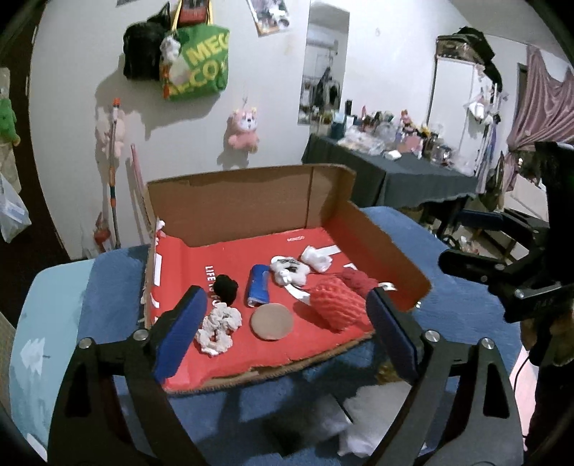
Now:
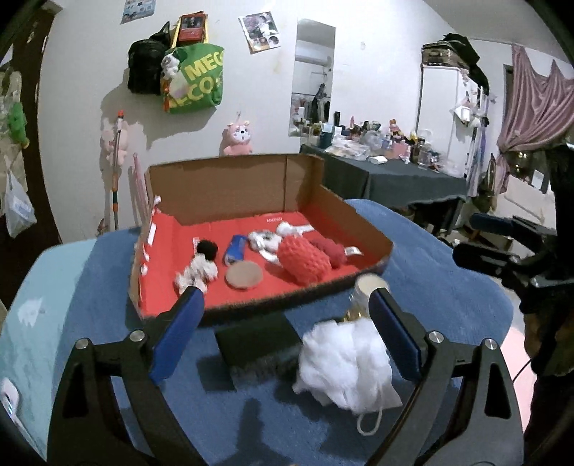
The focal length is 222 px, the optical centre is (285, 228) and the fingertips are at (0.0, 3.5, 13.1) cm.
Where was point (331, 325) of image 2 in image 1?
[373, 389]
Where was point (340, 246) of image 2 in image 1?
[374, 281]
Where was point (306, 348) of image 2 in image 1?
[355, 423]
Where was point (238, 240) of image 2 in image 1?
[261, 275]
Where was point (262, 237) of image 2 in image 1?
[286, 268]
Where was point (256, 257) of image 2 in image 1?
[283, 297]
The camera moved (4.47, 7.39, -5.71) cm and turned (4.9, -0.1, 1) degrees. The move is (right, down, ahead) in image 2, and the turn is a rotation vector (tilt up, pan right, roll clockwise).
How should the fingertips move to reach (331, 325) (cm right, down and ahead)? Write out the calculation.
Match in image 1: (373, 389)
Lens distortion: too large to triangulate
Estimated depth ≈ 19.1 cm
Right of the camera ≈ 4.3 cm
Down from the camera ≈ 9.1 cm
Offset = (right, down, depth) − fingertips = (4.3, 9.1, 19.1) − (0.0, 3.5, 13.1) = (4.3, 5.6, 6.0) cm
Between the fingers? no
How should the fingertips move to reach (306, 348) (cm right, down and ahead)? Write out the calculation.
Match in image 1: (355, 423)
Lens distortion: too large to triangulate
Estimated depth ≈ 17.6 cm
Right of the camera ≈ 1.9 cm
Down from the camera ≈ 10.6 cm
Offset = (right, down, depth) − fingertips = (1.9, 10.6, 17.6) − (0.0, 3.5, 13.1) = (1.9, 7.1, 4.5) cm
Between the fingers? no
